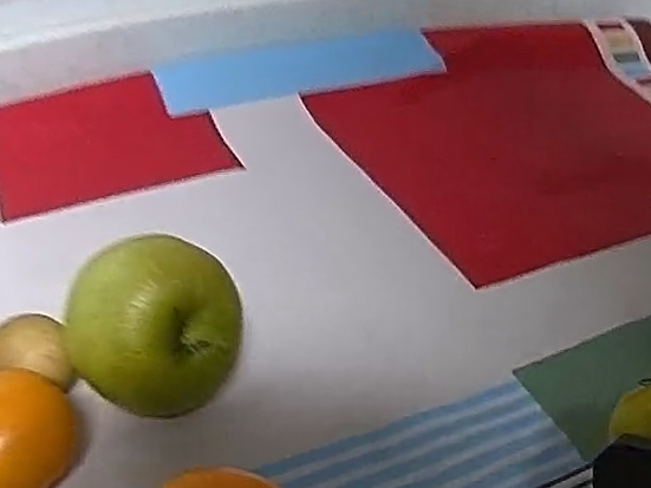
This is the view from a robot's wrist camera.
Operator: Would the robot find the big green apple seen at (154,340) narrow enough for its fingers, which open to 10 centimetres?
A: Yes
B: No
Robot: A
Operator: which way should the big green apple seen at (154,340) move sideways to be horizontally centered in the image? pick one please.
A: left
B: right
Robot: B
